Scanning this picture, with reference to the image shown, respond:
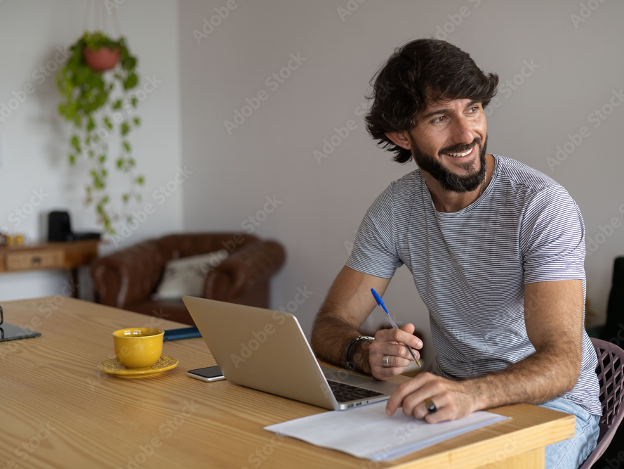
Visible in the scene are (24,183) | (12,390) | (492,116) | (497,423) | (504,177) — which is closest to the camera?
(497,423)

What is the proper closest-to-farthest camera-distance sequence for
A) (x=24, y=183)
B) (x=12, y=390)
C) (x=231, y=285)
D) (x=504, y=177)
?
(x=12, y=390), (x=504, y=177), (x=231, y=285), (x=24, y=183)

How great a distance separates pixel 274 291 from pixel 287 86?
4.44 feet

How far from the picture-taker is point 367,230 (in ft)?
5.88

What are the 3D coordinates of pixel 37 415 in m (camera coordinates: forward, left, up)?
(1.08, 0.43, -0.29)

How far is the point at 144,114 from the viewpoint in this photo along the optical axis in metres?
5.11

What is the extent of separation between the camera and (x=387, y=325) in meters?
3.52

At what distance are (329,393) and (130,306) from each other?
327cm

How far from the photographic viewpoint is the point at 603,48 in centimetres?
279

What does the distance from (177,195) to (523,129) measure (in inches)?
118

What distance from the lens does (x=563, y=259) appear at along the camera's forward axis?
1376mm

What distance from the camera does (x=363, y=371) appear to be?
1.34 m

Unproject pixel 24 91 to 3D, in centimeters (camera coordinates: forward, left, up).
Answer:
(458, 192, 96)

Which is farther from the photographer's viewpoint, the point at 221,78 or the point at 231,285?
the point at 221,78

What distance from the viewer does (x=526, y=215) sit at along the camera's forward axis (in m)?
1.48

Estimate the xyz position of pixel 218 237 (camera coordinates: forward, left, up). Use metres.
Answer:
(4.62, 0.63, -0.02)

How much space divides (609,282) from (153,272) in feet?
9.17

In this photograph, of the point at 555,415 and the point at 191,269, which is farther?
the point at 191,269

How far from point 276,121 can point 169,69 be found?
128 centimetres

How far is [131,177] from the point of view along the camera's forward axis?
5104 millimetres

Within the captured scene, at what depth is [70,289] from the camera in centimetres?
478

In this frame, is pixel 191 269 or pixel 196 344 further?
pixel 191 269

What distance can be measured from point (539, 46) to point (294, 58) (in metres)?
1.69
